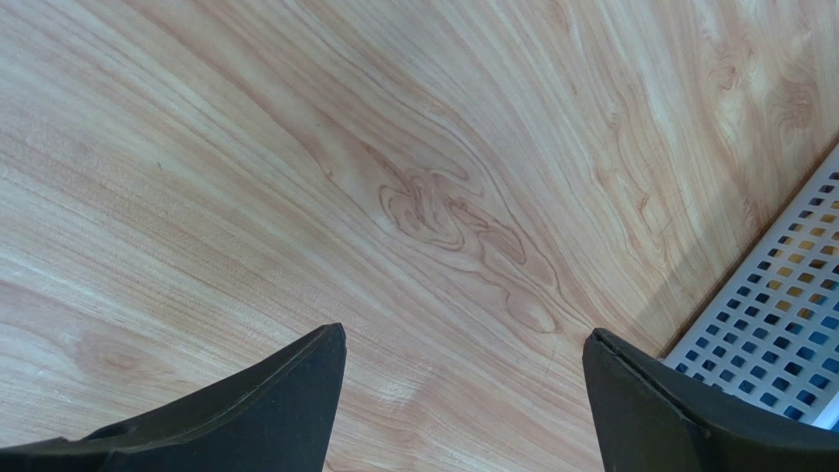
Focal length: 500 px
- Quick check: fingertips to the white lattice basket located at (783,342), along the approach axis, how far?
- 7cm.
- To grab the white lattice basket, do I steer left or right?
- Right.
